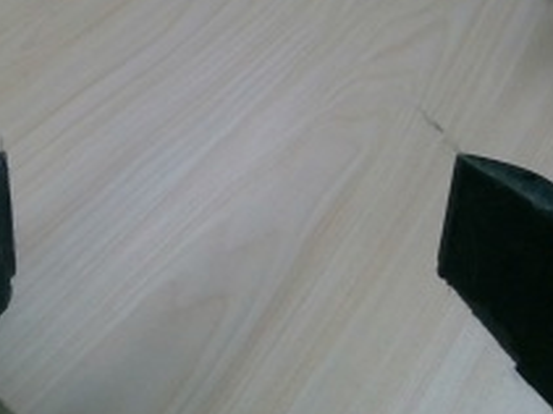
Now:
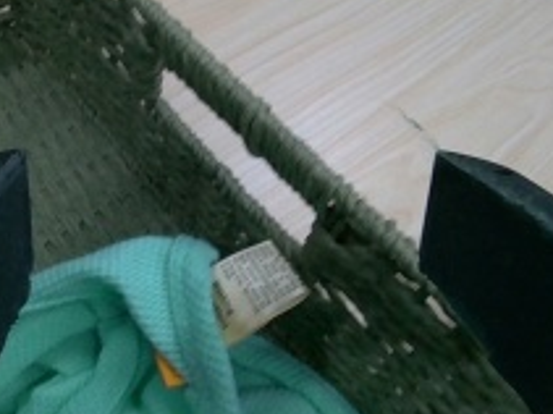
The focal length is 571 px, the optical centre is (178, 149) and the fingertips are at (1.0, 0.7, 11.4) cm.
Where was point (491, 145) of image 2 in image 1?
[314, 194]
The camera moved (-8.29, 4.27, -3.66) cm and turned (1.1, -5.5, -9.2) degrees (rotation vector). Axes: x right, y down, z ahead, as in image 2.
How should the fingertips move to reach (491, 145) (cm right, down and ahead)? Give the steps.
In image 1: (314, 194)
Lens distortion: small
Corrected for the turn = (314, 194) rotated by (-1.1, 5.5, 9.2) degrees = (363, 233)
Disparity in x = 363 - 491 = -128 px
Pixels from centre = 363 - 178 = 185 px
Depth = (focal length * move right - pixels from centre * move ahead) / disparity = (571 * (-8.29) - 185 * (-3.66)) / (-128) = (-4733.59 - (-677.1)) / (-128) = -4056.49 / (-128) = 31.7 cm
Right of the camera = (x - centre x) * depth / focal length = (491 - 178) * 31.7 / 571 = 17.4 cm
Down from the camera = (y - centre y) * depth / focal length = (145 - 149) * 31.7 / 571 = -0.2 cm
Offset = (right, down, depth) - fingertips = (17.4, -0.2, 31.7) - (1.0, 0.7, 11.4) = (16.4, -0.9, 20.3) cm
Between the fingers? no
